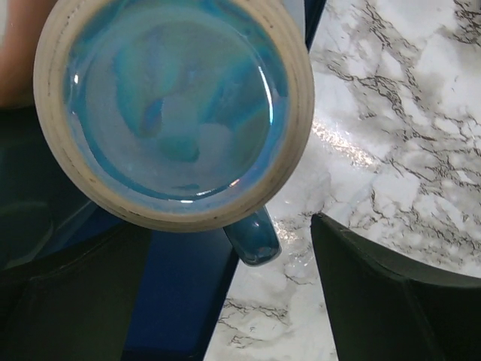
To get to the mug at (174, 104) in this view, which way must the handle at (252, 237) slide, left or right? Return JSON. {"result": "left"}
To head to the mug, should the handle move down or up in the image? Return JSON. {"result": "up"}
